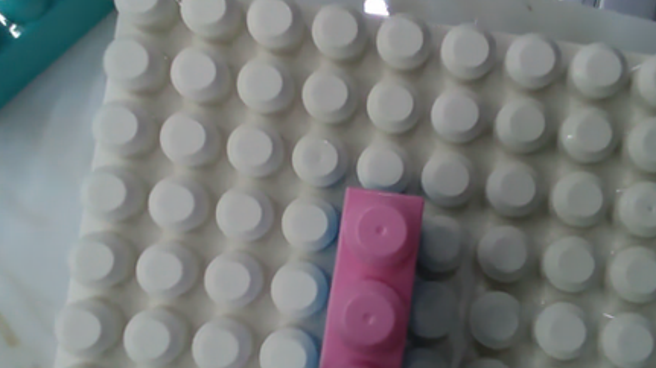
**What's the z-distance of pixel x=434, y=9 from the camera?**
Depth: 37.5 cm.

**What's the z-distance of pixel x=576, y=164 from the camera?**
Depth: 32.9 cm.

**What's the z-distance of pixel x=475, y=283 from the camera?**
Depth: 32.6 cm.

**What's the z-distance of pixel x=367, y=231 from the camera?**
Depth: 25.7 cm.

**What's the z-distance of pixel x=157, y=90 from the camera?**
Depth: 34.0 cm.

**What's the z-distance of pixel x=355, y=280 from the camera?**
Depth: 26.1 cm.

